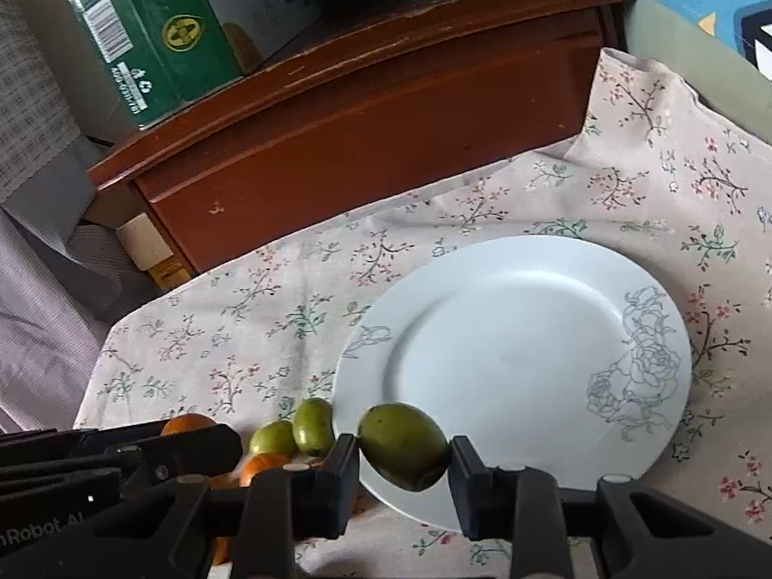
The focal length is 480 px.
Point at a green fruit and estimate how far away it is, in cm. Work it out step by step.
Pixel: (404, 445)
Edges: (372, 408), (436, 482)
Size in pixels = √((436 - 372)² + (482 - 408)²) = 98 px
Actual size ≈ 3.0 cm
Depth = focal length · actual size / size in pixels = 480 · 3.0 / 98 = 14.7 cm
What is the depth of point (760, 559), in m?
0.052
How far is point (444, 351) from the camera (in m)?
0.292
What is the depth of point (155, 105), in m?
0.328
